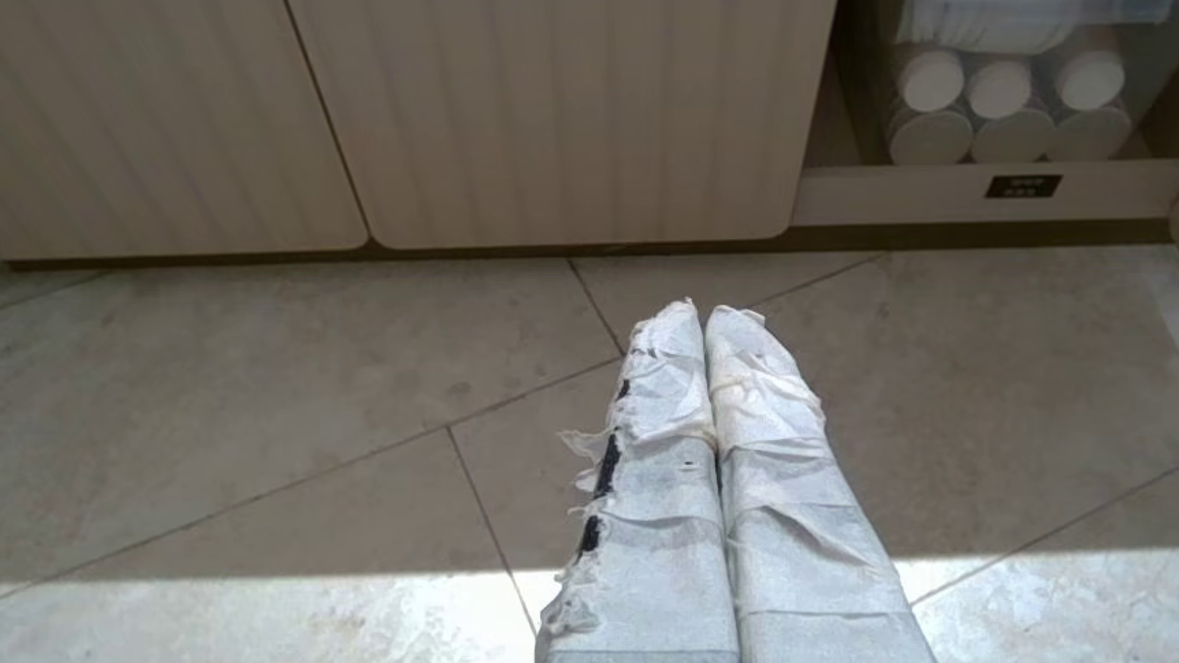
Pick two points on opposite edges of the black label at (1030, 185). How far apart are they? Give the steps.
Actual size ≈ 7.2 cm
Endpoints: (989, 185), (1059, 185)
Apparent size = 1059 - 989 = 70 px
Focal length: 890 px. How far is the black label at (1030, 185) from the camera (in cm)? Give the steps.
Distance from the camera = focal length * actual size / apparent size = 890 * 7.2 / 70 = 91.5 cm
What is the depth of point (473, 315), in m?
0.95
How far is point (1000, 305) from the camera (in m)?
0.95
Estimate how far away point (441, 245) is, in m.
0.93
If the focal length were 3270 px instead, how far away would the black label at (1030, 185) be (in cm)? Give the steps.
Distance from the camera = focal length * actual size / apparent size = 3270 * 7.2 / 70 = 336.3 cm
